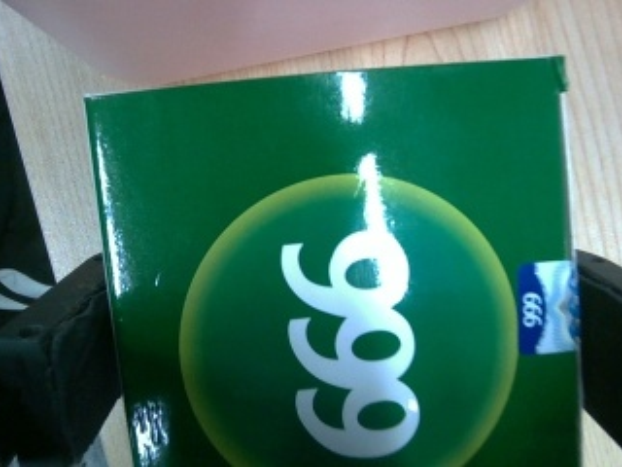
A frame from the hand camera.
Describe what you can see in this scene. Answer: A shiny green box with large white digits inside a yellow-green ring lies in the middle, with dark gripper jaws on either side. Behind it is a pale pink object on a light wood-grain surface. Something dark with white markings is at the left edge.
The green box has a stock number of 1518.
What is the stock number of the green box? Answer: It is 1518.
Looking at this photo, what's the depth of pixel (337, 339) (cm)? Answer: About 6.9 cm.
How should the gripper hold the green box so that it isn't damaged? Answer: Grip it gently by two opposite sides, using just enough force to stop it slipping without crushing it.
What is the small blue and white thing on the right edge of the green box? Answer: It is a sticker with three digits printed on it.
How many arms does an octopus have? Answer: An octopus has eight arms.
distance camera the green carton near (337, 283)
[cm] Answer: About 6.3 cm.
